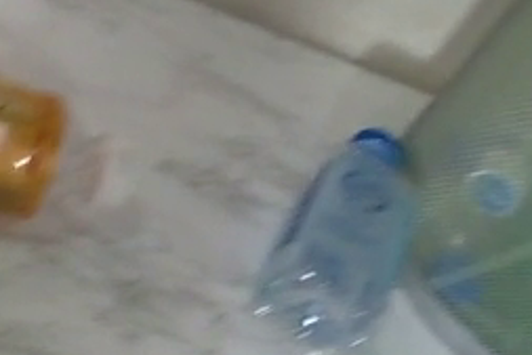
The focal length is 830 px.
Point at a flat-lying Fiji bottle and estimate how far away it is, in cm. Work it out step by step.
Pixel: (333, 269)
Edges: (292, 213), (400, 271)
Size in the image = √((400 − 292)² + (271 − 213)²) = 123 px
Actual size ≈ 5.9 cm
Depth = focal length × actual size ÷ size in the image = 830 × 5.9 ÷ 123 = 39.8 cm
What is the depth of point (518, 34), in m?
0.439
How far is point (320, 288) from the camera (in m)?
0.377
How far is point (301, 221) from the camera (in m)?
0.398
